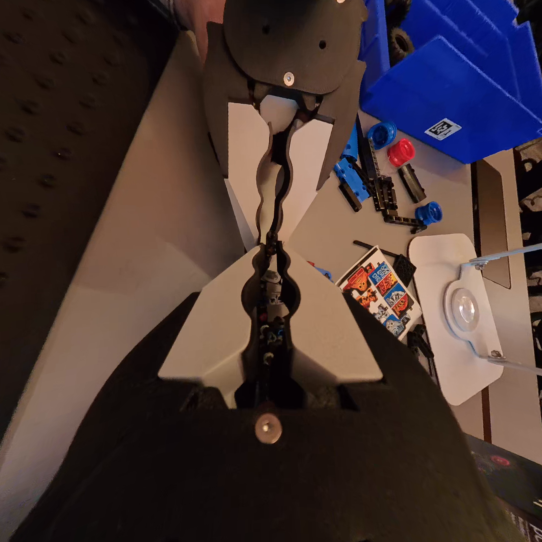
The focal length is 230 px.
Q1. Estimate the distance between the camera and the spot at pixel x=539, y=268. I need it in inches.
A1. Relative to the camera, the spot at pixel x=539, y=268 sits at a depth of 58.7 inches.

Q2. Would you say the spot at pixel x=106, y=112 or the spot at pixel x=512, y=107 is farther from the camera?
A2. In this photo, of the spot at pixel x=106, y=112 and the spot at pixel x=512, y=107, the more distant one is the spot at pixel x=512, y=107.

Q3. distance camera the spot at pixel x=507, y=485
I need it in inches.
A3. Measured from the camera, the spot at pixel x=507, y=485 is 7.0 inches away.

Q4. What's the camera depth reading for the spot at pixel x=459, y=146 (inches)?
A4. Seen from the camera, the spot at pixel x=459, y=146 lies at a depth of 14.7 inches.

